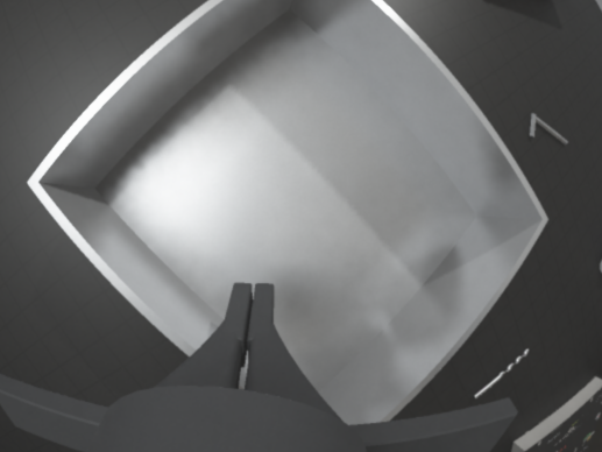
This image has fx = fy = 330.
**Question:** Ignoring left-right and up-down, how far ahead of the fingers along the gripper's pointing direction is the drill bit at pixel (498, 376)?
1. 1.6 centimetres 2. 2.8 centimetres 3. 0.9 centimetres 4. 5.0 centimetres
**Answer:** 2. 2.8 centimetres

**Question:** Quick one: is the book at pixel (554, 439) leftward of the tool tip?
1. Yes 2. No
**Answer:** 2. No

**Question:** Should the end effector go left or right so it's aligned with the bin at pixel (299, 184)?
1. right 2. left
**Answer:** 1. right

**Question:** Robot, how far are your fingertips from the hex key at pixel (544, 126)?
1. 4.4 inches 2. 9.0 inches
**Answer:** 2. 9.0 inches

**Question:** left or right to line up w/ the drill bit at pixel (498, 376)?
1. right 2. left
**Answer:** 1. right

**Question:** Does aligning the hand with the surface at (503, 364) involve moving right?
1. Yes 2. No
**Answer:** 1. Yes

